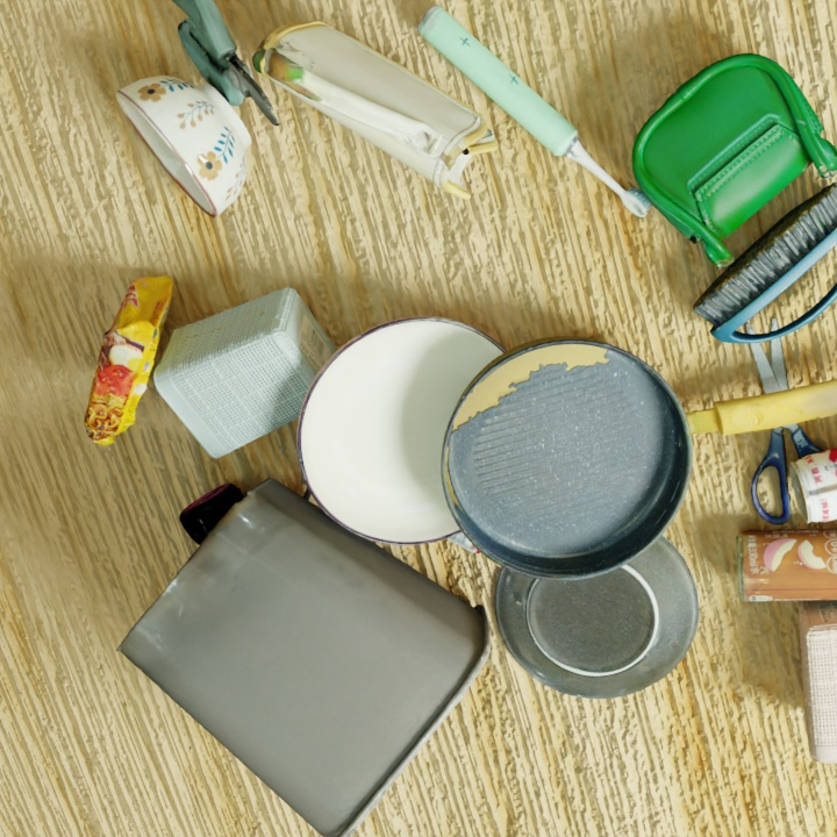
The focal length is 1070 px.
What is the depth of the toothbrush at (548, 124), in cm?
81.2
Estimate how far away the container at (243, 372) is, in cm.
86.0
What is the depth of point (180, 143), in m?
0.79
